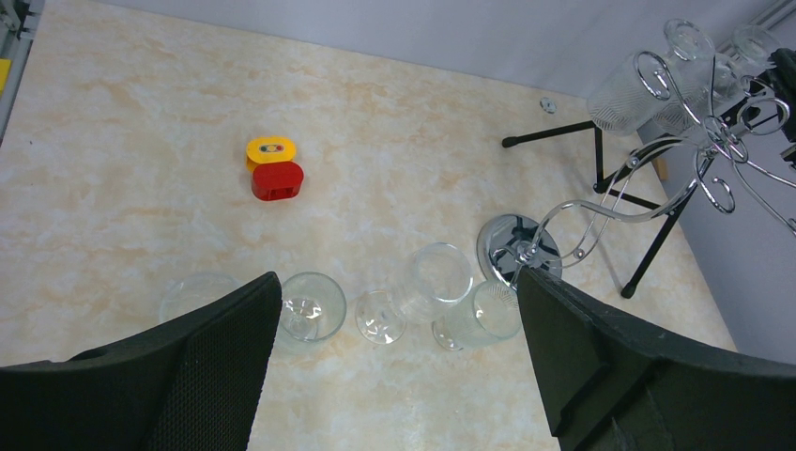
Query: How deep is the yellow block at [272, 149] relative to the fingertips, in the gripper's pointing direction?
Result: About 33.4 cm.
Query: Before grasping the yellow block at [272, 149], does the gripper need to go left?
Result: Yep.
